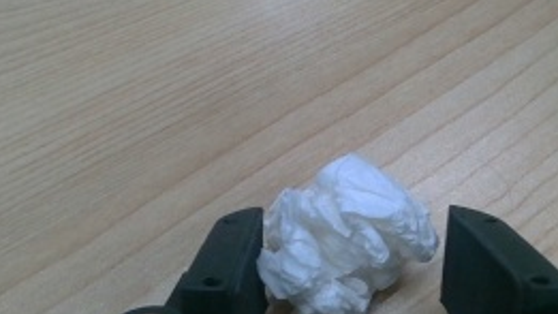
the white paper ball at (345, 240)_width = 0.031 meters
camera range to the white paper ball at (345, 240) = 0.087 meters
